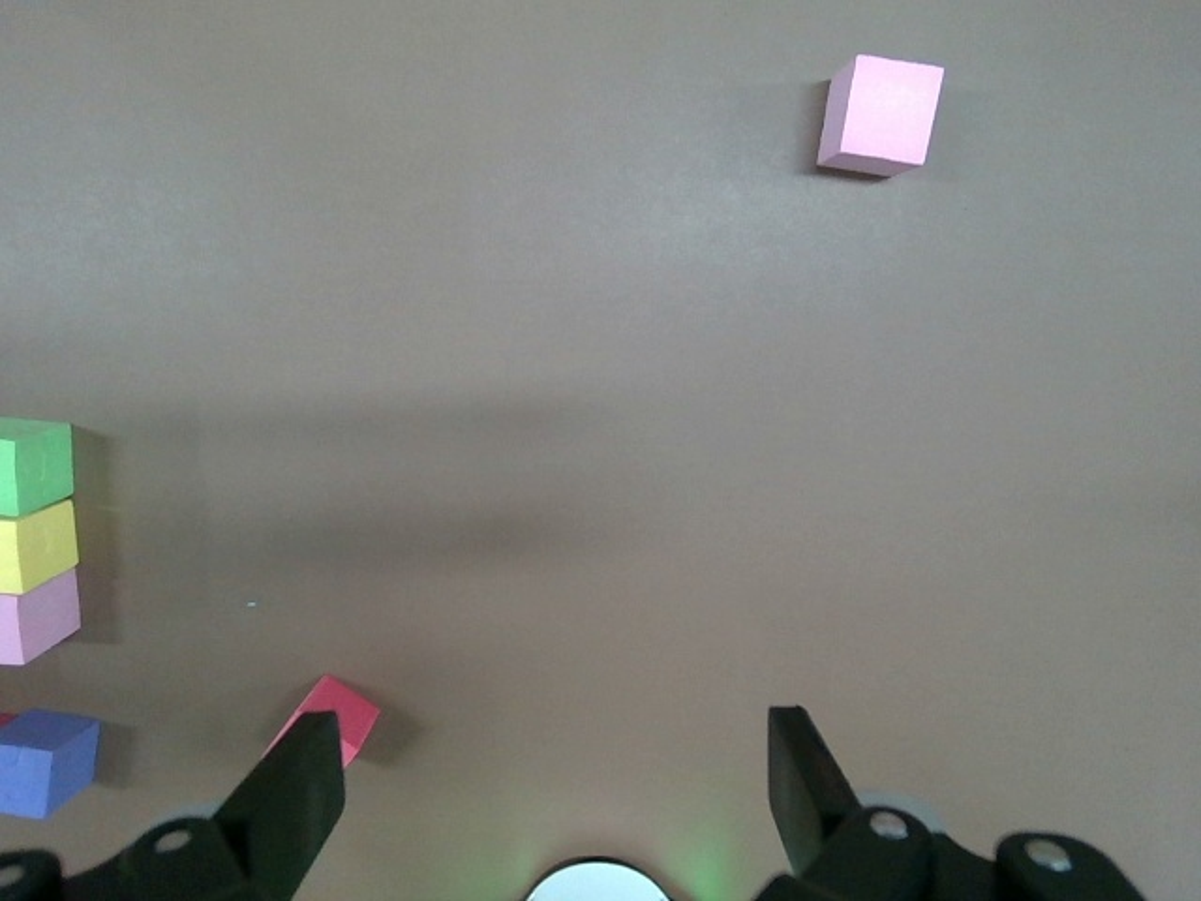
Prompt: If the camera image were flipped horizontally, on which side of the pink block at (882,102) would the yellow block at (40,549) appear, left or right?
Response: Right

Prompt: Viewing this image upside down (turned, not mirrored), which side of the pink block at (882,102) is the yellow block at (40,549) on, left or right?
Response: Right

